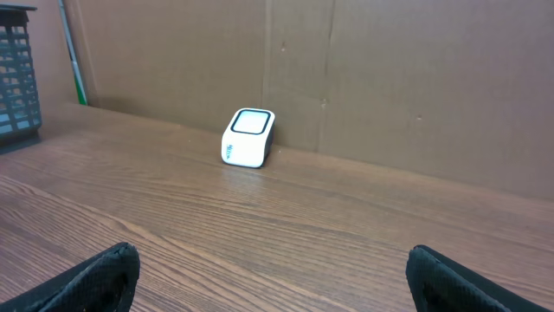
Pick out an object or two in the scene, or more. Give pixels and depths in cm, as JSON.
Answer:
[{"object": "scanner", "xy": [248, 137], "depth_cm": 55.6}, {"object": "basket", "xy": [18, 69], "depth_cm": 54.9}, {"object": "thin green rod", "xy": [76, 66], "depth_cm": 91.7}]

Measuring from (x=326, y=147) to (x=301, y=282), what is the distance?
37.5cm

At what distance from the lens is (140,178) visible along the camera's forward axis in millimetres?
507

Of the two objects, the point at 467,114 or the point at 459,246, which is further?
the point at 467,114

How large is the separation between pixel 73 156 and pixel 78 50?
1.653ft

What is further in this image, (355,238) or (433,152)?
(433,152)

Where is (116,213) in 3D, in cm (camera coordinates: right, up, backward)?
(-23.5, -8.7, -41.4)

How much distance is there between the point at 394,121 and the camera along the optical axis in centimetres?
56.4

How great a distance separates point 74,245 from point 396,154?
571mm

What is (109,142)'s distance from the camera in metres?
0.654

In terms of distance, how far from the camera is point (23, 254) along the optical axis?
33.5 cm

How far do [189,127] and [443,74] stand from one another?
1.984 feet

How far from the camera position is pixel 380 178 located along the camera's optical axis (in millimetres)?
548

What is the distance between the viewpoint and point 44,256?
1.095 ft

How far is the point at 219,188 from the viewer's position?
1.612 feet

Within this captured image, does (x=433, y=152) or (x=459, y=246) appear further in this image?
(x=433, y=152)

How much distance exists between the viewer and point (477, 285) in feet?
0.213

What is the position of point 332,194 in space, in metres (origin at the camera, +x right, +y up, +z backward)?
(0.102, -0.069, -0.490)
